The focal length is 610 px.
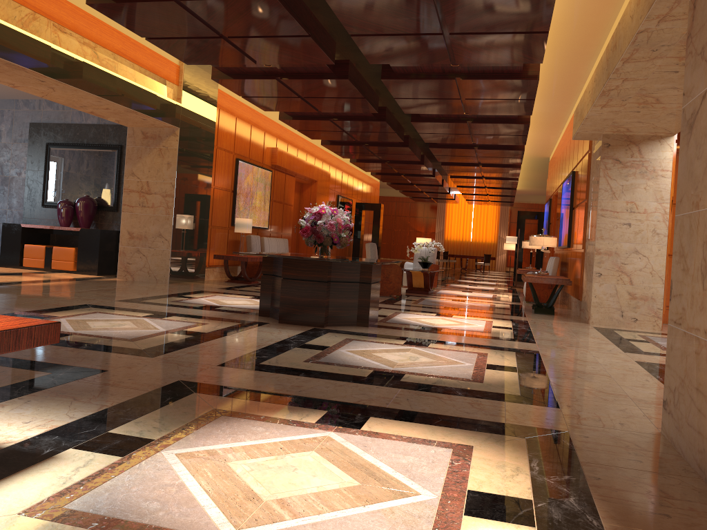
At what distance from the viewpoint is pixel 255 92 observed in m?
10.0

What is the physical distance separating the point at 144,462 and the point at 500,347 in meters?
4.27

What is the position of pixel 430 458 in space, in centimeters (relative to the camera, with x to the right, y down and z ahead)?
(34, 96, 269)

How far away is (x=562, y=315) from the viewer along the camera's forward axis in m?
9.81

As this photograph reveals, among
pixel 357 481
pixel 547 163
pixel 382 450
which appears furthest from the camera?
pixel 547 163

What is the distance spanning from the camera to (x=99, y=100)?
29.0 ft

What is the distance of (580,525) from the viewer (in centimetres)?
211

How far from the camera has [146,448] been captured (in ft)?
8.44

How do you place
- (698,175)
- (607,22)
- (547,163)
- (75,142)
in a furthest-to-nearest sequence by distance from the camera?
(547,163) > (75,142) > (607,22) > (698,175)

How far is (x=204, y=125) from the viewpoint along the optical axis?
1155 centimetres

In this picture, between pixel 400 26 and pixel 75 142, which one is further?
pixel 75 142

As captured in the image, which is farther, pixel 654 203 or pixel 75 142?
pixel 75 142

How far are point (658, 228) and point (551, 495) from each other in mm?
7218

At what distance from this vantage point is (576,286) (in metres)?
10.3

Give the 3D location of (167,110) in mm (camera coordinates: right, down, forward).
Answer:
(-3132, -2197, 10296)

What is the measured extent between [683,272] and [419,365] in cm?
219

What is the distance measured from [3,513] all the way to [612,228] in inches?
329

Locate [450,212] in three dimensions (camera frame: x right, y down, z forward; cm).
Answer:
(533, -152, 3364)

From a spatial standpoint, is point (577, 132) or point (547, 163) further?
point (547, 163)

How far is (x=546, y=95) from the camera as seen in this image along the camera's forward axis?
12.4 m

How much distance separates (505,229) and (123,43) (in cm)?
2645

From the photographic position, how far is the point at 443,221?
33622 millimetres

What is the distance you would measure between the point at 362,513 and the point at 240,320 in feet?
15.6
